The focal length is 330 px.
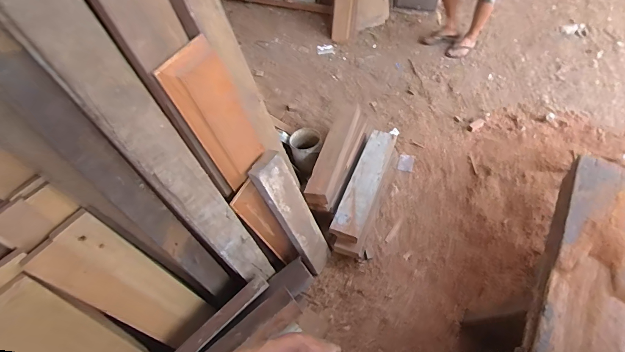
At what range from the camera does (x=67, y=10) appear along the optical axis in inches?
24.48

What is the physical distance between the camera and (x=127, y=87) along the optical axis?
735mm

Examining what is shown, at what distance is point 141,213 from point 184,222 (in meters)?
0.14

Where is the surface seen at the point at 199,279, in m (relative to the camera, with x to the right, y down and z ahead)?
(-0.409, 0.375, 1.229)

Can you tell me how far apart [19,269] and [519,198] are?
1.84 meters

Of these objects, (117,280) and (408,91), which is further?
(408,91)

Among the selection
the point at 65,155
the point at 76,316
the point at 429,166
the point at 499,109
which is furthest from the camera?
the point at 499,109

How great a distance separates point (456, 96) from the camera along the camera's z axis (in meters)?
2.20

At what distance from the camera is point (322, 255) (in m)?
1.52

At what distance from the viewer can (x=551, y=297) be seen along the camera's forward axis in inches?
31.56

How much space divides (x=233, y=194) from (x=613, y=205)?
1.12 metres

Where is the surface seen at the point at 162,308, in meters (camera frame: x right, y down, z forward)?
(-0.520, 0.463, 1.182)

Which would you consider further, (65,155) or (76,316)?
(76,316)

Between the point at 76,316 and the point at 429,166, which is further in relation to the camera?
the point at 429,166

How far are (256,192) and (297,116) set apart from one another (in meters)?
1.12

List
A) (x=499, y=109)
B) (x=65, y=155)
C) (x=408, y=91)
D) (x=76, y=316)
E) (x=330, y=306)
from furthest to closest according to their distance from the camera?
(x=408, y=91)
(x=499, y=109)
(x=330, y=306)
(x=76, y=316)
(x=65, y=155)

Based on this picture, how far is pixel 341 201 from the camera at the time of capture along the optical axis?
1615 mm

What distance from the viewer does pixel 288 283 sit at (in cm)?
133.7

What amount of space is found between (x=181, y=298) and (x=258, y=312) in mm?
282

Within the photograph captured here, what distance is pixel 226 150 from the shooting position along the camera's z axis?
108.6 cm

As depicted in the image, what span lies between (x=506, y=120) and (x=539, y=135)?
8.00 inches

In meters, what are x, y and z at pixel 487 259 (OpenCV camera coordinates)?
(0.743, 0.354, 1.392)

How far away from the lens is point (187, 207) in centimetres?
98.1
